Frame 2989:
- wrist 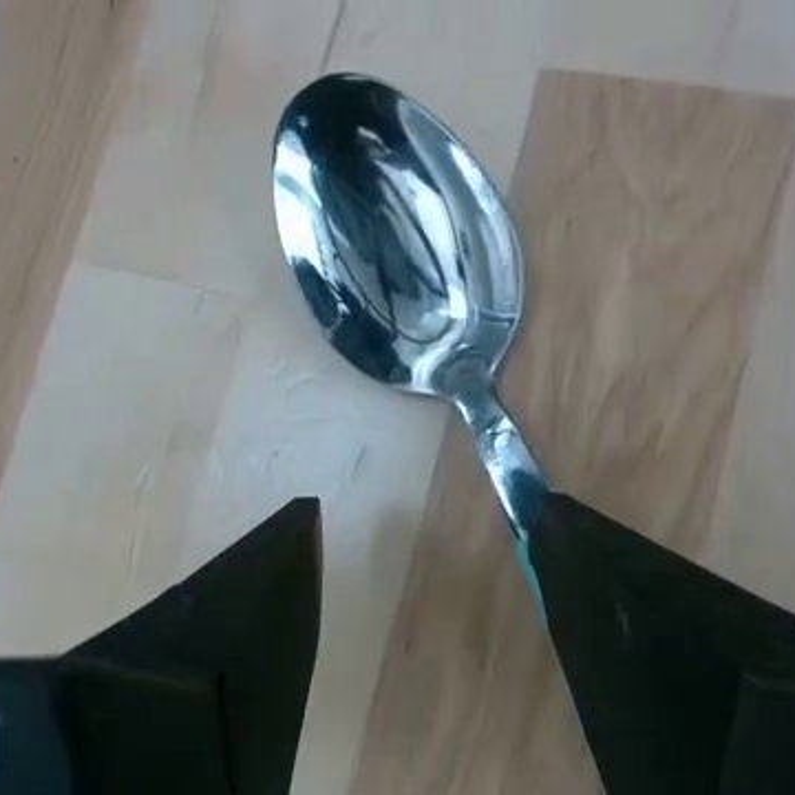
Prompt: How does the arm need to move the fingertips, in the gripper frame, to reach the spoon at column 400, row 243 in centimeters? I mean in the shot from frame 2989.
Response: Left by 0.5 cm, up by 3.9 cm, forward by 3.0 cm.

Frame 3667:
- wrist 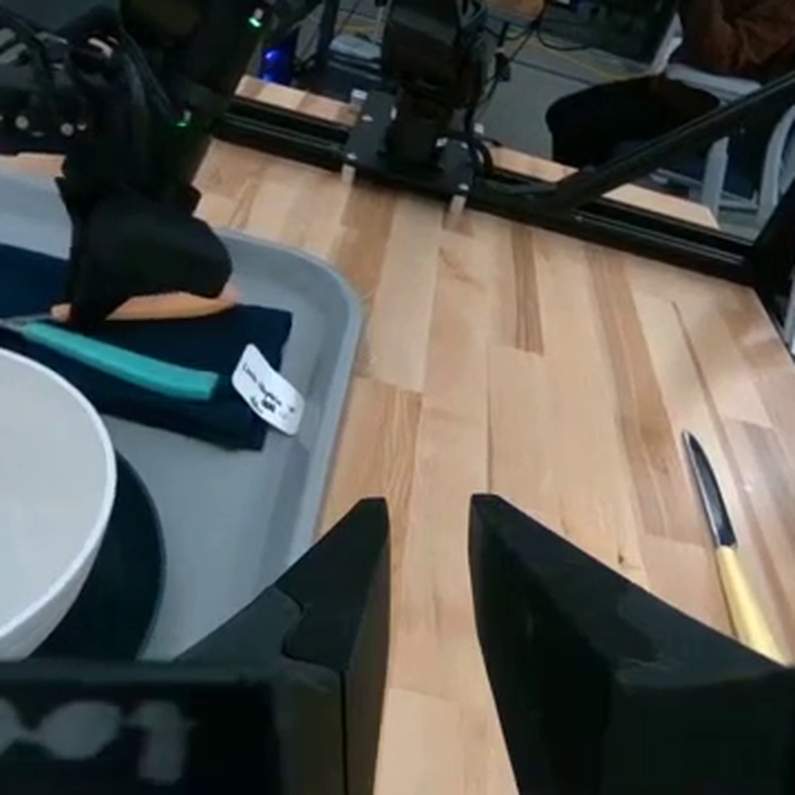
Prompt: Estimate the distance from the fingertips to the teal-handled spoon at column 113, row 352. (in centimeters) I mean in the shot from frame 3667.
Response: 31.7 cm.

